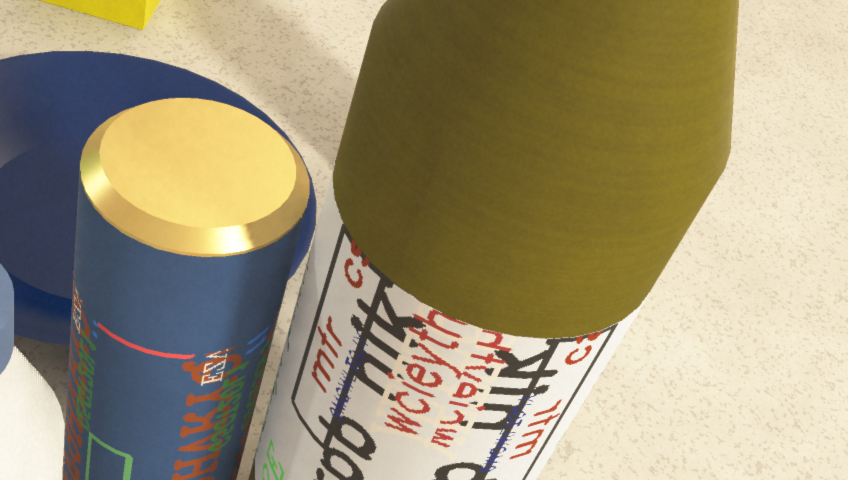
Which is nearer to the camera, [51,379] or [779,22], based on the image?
[51,379]

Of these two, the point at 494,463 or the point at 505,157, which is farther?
the point at 494,463

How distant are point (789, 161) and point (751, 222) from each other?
0.07 meters

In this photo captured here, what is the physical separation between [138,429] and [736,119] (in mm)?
410

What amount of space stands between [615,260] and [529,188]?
0.03 metres

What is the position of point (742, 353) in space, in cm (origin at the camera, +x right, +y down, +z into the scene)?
(13.5, 4.8, 44.8)

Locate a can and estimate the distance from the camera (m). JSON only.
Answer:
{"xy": [176, 288], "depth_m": 0.237}

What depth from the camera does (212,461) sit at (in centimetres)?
29.5

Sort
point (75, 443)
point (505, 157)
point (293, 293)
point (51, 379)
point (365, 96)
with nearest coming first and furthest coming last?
point (505, 157) < point (365, 96) < point (75, 443) < point (51, 379) < point (293, 293)

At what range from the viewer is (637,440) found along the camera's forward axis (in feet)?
1.31

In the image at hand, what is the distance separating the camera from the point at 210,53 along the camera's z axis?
49.8 centimetres

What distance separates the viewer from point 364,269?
21.6cm

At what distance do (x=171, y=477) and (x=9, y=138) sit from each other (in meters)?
0.19

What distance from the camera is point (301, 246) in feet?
1.29

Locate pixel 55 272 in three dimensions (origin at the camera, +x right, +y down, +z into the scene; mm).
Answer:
(-132, 12, 377)

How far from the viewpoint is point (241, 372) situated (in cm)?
27.1

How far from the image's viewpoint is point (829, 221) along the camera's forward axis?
53.5cm

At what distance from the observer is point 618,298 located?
210 millimetres
